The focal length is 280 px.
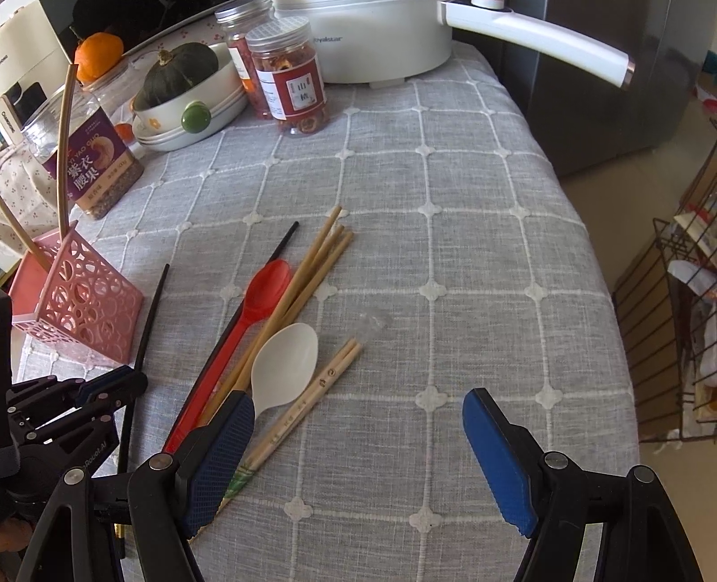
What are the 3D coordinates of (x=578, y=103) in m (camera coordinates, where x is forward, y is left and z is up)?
(0.412, -0.387, 0.352)

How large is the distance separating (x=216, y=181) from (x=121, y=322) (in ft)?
0.545

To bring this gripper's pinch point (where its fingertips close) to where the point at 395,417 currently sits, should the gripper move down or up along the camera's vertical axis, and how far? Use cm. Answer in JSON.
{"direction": "down", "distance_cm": 3.0}

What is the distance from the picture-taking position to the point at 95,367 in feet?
0.716

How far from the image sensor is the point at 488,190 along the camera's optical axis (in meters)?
0.244

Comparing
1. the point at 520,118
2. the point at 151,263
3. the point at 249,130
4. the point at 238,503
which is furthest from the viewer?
the point at 249,130

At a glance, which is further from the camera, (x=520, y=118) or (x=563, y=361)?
(x=520, y=118)

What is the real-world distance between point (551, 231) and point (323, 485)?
238mm

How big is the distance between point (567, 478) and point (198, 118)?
0.365 meters

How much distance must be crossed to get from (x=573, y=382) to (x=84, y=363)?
1.278 ft

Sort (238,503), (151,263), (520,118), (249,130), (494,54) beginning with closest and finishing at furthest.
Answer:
(238,503) → (151,263) → (520,118) → (249,130) → (494,54)

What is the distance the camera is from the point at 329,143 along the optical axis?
0.293 metres

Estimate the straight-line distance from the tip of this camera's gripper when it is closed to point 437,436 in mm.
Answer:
72

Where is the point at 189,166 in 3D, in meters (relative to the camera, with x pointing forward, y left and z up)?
(0.314, 0.193, 0.152)

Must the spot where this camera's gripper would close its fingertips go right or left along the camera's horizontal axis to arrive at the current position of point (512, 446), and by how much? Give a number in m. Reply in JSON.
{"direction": "right", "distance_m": 0.041}

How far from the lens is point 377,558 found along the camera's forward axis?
141mm

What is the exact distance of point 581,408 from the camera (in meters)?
0.161

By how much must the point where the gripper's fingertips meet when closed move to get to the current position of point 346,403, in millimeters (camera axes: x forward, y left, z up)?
(59, 9, -23)

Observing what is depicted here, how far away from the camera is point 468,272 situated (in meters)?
0.215

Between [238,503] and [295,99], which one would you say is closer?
[238,503]

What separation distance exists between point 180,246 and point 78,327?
122 mm

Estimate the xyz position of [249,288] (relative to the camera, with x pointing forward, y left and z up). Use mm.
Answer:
(221, 77, 8)

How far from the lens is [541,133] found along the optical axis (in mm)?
447

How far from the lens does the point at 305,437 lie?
0.594 feet

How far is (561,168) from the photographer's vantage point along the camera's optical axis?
21.96 inches

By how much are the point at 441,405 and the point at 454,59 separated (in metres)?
0.431

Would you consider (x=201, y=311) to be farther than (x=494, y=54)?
No
